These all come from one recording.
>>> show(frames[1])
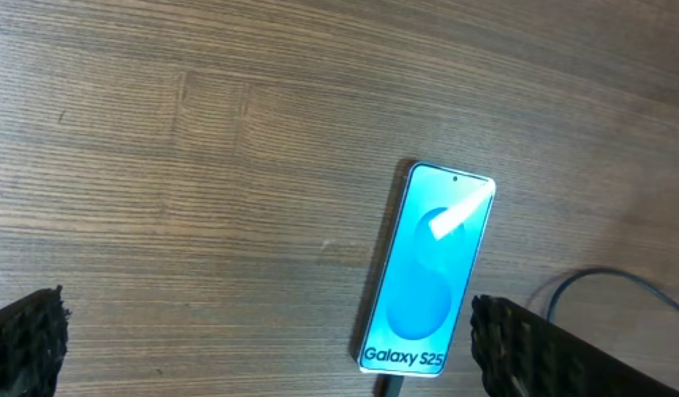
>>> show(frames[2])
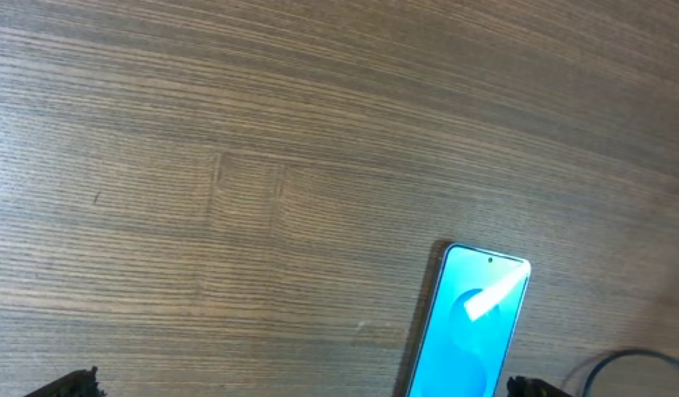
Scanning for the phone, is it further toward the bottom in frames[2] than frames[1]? yes
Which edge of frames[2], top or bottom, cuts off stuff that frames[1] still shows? bottom
